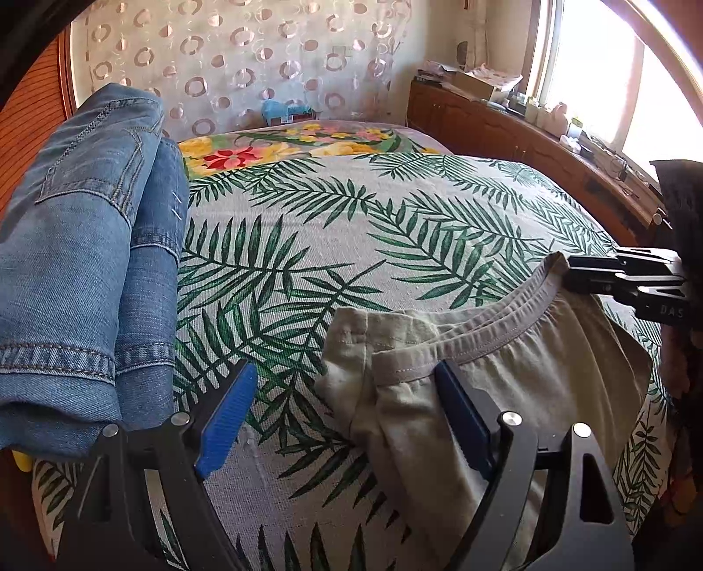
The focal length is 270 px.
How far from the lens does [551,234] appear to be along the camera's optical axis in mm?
218

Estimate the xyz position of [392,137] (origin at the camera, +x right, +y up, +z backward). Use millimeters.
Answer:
(201, 672, -1005)

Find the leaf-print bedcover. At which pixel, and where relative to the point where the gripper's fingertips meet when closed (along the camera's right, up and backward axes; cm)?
(351, 241), offset (0.4, 7.1, -4.8)

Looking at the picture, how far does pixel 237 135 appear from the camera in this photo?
0.925 m

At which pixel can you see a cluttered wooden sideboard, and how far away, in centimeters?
(505,128), 105.9 centimeters

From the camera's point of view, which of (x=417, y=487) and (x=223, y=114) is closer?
(x=417, y=487)

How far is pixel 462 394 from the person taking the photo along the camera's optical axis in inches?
3.26

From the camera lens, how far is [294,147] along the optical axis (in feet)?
2.790

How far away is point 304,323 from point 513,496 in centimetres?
11.8

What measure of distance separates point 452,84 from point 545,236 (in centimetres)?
177.0

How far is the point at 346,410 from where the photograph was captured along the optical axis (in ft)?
0.326

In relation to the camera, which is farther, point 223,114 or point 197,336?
point 223,114

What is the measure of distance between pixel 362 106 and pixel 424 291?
1.954 meters

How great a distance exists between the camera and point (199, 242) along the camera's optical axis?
170 mm

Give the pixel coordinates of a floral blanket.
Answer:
[264,149]

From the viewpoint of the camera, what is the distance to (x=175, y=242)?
14.0 cm

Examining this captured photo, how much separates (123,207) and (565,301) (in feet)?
0.803

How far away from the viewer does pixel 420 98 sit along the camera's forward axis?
1543mm

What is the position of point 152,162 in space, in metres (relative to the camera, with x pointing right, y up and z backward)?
(-0.124, 0.086, -0.126)

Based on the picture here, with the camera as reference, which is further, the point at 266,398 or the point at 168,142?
the point at 168,142
